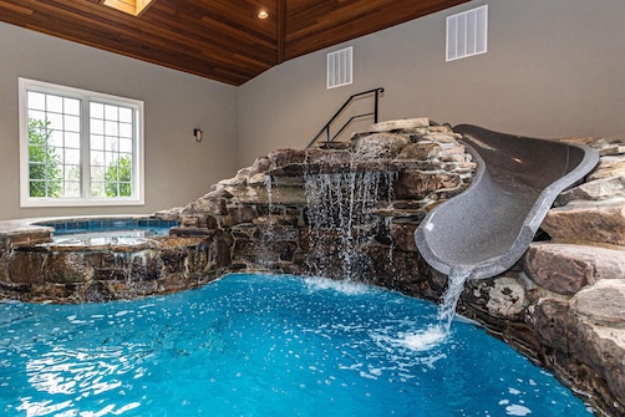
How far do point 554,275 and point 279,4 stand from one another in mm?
5063

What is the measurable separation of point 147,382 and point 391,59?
5.60m

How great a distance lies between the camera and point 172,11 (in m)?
5.17

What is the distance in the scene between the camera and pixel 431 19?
550cm

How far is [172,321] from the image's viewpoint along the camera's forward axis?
238 centimetres

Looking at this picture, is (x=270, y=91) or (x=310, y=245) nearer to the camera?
(x=310, y=245)

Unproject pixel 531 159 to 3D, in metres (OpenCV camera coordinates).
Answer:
(2.06, -0.45, 3.75)

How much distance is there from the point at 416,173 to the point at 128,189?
16.8ft

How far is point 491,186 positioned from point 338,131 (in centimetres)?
356

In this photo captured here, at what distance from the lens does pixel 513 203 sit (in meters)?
3.04

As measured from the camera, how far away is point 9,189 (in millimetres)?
4871

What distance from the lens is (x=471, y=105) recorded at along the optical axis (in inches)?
205

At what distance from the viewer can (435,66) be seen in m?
5.50

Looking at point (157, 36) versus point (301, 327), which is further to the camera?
point (157, 36)

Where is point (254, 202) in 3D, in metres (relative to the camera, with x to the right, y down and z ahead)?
(-0.64, -0.06, 4.02)

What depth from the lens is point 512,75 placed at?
4930 millimetres

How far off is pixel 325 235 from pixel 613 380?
8.49 feet

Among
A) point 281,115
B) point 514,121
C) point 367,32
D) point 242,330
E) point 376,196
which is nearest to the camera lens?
point 242,330

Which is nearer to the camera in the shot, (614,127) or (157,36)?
(614,127)

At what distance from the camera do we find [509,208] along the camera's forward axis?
9.79 ft

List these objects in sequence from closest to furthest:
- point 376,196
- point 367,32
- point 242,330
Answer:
point 242,330 → point 376,196 → point 367,32

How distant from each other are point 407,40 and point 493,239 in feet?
13.2

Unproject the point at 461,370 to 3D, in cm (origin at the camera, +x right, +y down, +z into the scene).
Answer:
(72, 79, 185)
